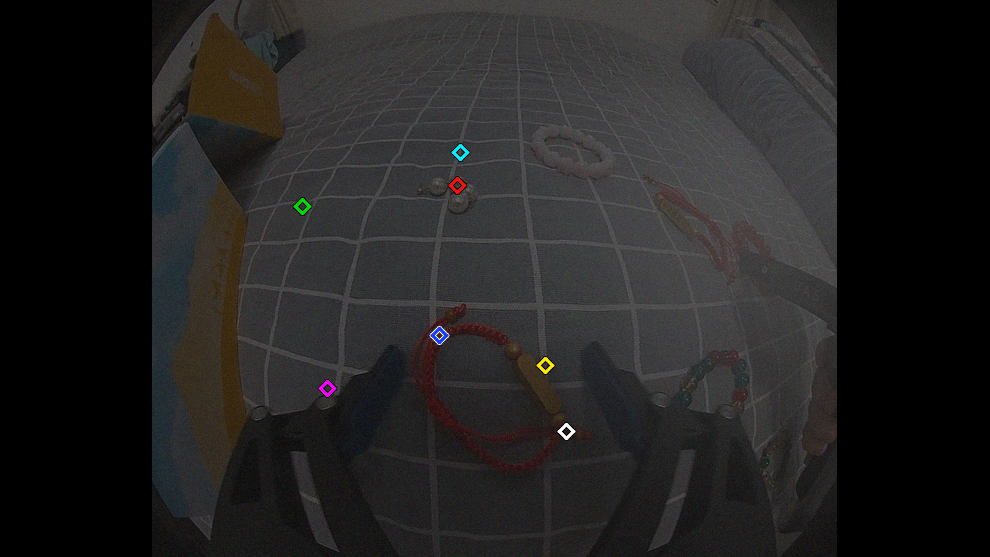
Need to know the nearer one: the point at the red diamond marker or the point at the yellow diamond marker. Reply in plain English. Closer: the point at the yellow diamond marker
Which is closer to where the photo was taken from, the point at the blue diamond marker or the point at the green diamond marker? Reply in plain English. The point at the blue diamond marker is nearer.
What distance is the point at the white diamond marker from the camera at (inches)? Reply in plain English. Its depth is about 3.7 inches.
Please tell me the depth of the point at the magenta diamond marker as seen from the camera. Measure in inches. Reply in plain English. Depth: 3.9 inches.
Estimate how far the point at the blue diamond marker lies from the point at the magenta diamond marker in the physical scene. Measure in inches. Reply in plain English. About 2.5 inches, straight-line.
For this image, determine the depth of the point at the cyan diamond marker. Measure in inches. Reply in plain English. The camera is 7.2 inches from the point at the cyan diamond marker.
